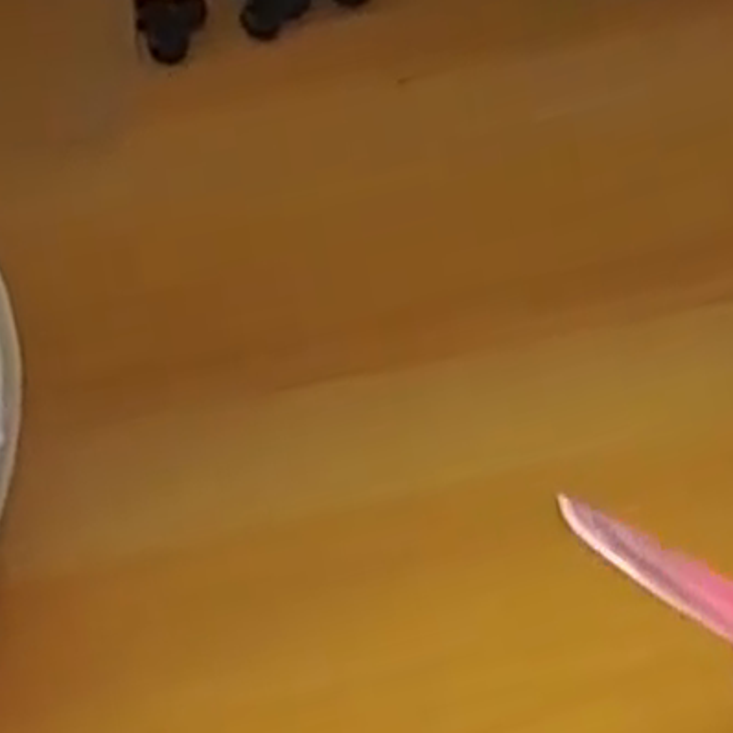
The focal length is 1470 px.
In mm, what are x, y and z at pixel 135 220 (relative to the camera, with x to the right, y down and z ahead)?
(-88, -56, 560)

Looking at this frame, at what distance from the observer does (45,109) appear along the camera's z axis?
0.56m

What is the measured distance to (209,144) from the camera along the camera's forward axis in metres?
0.57

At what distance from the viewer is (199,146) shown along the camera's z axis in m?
0.56

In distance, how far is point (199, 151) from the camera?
56.5cm

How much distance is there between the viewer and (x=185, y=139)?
566mm

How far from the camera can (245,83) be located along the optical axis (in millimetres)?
567

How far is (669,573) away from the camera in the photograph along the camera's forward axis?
41.4 cm

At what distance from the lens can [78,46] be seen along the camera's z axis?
563 millimetres

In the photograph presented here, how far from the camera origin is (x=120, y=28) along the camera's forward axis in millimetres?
564

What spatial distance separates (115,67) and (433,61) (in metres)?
0.12

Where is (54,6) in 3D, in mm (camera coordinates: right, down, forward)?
(-119, -137, 561)

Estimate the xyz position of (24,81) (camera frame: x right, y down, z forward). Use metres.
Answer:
(-0.130, -0.109, 0.561)
